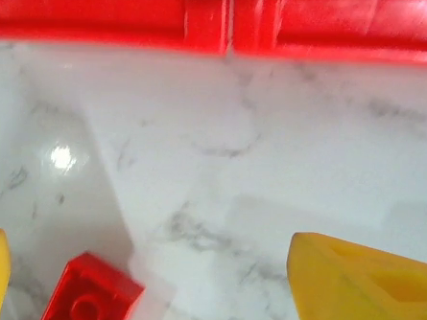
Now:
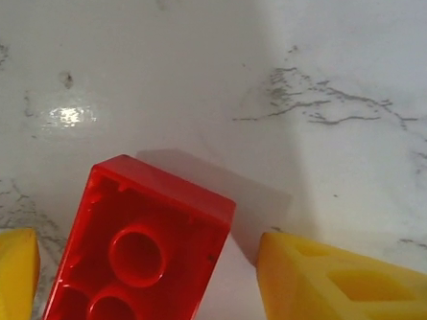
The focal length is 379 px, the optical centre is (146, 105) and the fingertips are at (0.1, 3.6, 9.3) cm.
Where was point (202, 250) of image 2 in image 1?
[119, 314]
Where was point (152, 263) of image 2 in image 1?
[93, 318]
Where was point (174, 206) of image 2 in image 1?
[107, 289]
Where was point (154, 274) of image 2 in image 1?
out of view
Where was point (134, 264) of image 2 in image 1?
[84, 318]
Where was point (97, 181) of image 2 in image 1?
[69, 270]
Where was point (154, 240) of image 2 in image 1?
[96, 306]
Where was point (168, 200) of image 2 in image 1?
[104, 285]
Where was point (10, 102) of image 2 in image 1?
[23, 206]
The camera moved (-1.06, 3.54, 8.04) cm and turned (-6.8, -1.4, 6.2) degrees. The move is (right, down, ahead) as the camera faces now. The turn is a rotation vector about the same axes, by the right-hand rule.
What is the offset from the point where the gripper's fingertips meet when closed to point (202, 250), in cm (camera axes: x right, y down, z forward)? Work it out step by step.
In image 1: (119, 314)
Lens distortion: small
With the camera's turn undone = (119, 314) rotated by (6.8, 1.4, -6.2) degrees = (149, 260)
Shift in x = 149 - 202 = -53 px
Pixels from centre = 149 - 146 = 3 px
Depth = (focal length · move right - pixels from centre · move ahead) / shift = (379 · (-1.06) - 3 · 8.04) / (-53) = (-401.74 - 24.12) / (-53) = -425.86 / (-53) = 8.0 cm
Right of the camera = (x - centre x) · depth / focal length = (202 - 146) · 8.0 / 379 = 1.2 cm
Down from the camera = (y - centre y) · depth / focal length = (250 - 105) · 8.0 / 379 = 3.1 cm
Offset = (right, down, depth) - fingertips = (1.2, 3.1, 8.0) - (0.1, 3.6, 9.3) = (1.1, -0.5, -1.3) cm
Between the fingers? yes
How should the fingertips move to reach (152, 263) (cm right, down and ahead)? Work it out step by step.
In image 1: (93, 318)
Lens distortion: small
With the camera's turn undone = (93, 318) rotated by (6.8, 1.4, -6.2) degrees = (125, 266)
Shift in x = 125 - 152 = -27 px
Pixels from centre = 125 - 146 = -21 px
Depth = (focal length · move right - pixels from centre · move ahead) / shift = (379 · (-1.06) - (-21) · 8.04) / (-27) = (-401.74 - (-168.84)) / (-27) = -232.9 / (-27) = 8.6 cm
Right of the camera = (x - centre x) · depth / focal length = (152 - 146) · 8.6 / 379 = 0.1 cm
Down from the camera = (y - centre y) · depth / focal length = (263 - 105) · 8.6 / 379 = 3.6 cm
Offset = (right, down, depth) - fingertips = (0.1, 3.6, 8.6) - (0.1, 3.6, 9.3) = (0.0, 0.0, -0.7) cm
Between the fingers? yes
